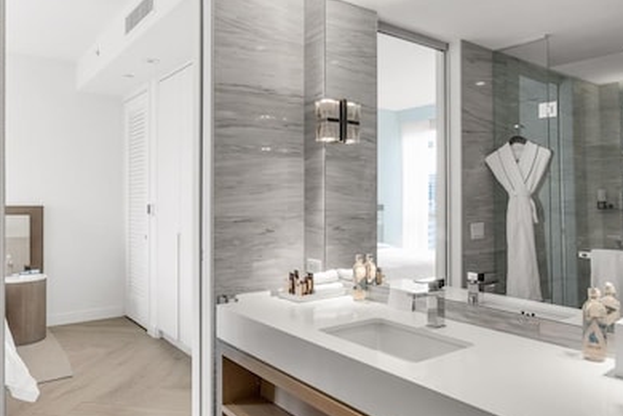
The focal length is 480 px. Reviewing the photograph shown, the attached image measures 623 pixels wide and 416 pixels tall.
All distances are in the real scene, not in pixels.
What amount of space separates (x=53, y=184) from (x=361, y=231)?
12.2 ft

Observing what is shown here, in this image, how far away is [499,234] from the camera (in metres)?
1.90

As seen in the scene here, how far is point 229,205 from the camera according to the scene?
2.38 metres

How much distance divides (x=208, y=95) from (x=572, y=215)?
5.39 feet

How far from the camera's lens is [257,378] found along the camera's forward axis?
2328 millimetres

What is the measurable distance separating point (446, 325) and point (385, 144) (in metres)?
0.89

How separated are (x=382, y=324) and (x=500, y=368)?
2.02ft

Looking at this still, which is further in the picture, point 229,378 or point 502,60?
point 229,378

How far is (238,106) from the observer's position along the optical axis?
7.91ft

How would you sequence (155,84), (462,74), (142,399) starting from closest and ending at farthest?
(462,74) → (142,399) → (155,84)

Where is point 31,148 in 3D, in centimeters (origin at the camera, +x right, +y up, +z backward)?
(-283, 60, -466)

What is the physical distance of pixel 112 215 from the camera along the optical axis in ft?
17.0

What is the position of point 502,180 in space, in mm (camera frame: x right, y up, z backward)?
(710, 106, -1882)

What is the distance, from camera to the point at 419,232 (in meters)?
2.22

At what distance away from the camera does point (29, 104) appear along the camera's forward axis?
4.64m

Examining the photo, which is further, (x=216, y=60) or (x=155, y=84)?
(x=155, y=84)

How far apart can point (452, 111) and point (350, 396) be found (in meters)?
1.20

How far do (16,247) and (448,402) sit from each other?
4.57 metres

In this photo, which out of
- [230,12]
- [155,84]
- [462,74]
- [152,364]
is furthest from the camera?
[155,84]

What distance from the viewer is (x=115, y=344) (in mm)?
4231

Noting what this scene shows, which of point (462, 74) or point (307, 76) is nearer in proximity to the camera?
point (462, 74)

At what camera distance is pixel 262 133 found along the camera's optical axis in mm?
2512

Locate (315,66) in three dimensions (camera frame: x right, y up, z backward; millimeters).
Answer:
(14, 762, -2609)
